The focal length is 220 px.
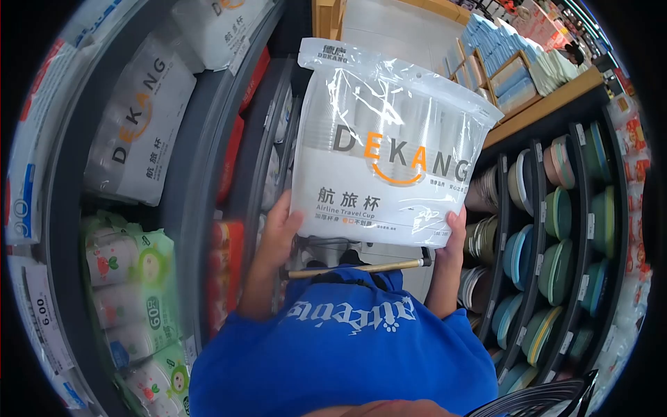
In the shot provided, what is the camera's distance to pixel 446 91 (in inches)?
10.16

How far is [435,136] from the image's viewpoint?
28.1 centimetres

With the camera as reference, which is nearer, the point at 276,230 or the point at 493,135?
the point at 276,230

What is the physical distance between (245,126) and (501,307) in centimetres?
156.8

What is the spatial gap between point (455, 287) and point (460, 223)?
0.569 feet

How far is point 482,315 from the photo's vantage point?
1.036 meters

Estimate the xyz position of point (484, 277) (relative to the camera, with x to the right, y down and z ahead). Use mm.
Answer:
(1038, 411, 1137)

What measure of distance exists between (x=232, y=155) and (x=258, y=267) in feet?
1.389

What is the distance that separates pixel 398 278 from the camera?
2.323ft

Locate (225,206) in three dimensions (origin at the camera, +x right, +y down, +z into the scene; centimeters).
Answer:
(-33.5, -3.2, 62.1)

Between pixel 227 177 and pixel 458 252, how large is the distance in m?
0.645

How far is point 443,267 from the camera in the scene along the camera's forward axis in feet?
1.287

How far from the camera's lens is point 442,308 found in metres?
0.409

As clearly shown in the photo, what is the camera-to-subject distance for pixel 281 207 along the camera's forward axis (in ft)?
1.100

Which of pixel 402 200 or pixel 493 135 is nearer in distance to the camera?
pixel 402 200

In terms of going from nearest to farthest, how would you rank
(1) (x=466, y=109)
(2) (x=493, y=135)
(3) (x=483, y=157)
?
1. (1) (x=466, y=109)
2. (2) (x=493, y=135)
3. (3) (x=483, y=157)

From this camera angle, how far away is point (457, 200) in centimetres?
30.8

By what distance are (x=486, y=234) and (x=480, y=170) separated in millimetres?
477

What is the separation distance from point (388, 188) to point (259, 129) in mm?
515

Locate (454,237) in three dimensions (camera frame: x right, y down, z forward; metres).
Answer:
(0.221, 0.038, 0.339)

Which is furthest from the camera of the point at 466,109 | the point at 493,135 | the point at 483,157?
the point at 483,157

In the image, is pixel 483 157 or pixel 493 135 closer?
pixel 493 135

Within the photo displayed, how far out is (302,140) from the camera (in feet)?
0.923
